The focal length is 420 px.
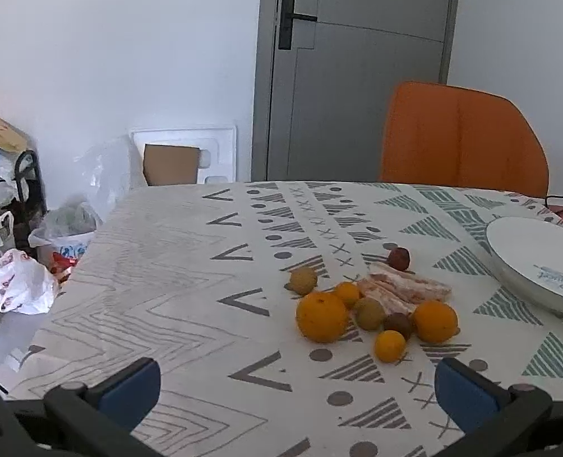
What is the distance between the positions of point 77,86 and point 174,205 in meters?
1.395

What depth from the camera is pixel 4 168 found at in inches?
56.84

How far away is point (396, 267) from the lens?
1.415ft

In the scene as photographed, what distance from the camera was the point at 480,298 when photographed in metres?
0.388

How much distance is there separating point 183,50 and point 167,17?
16.2 centimetres

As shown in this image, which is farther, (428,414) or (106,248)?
(106,248)

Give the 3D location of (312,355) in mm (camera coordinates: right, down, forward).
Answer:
(24, 99, 315)

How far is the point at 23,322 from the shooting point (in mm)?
1340

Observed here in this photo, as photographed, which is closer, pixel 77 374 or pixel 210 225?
pixel 77 374

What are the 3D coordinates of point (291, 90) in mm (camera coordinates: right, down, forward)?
(38, -596, 1734)

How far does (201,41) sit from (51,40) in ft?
2.170

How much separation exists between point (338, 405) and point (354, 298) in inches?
4.41

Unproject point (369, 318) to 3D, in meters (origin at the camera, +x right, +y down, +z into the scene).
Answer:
(0.073, 0.074, 0.337)

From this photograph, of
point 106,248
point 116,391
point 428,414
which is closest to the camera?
point 116,391

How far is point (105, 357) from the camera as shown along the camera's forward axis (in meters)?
0.293

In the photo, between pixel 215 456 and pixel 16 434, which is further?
pixel 215 456

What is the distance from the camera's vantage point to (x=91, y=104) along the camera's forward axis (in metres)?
1.624

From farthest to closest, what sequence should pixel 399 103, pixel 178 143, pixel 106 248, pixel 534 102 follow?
1. pixel 178 143
2. pixel 534 102
3. pixel 399 103
4. pixel 106 248

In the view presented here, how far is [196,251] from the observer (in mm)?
445

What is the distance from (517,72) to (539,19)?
0.764 feet

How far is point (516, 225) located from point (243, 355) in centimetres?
39.5

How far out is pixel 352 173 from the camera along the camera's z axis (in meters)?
1.926

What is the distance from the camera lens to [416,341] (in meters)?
0.333
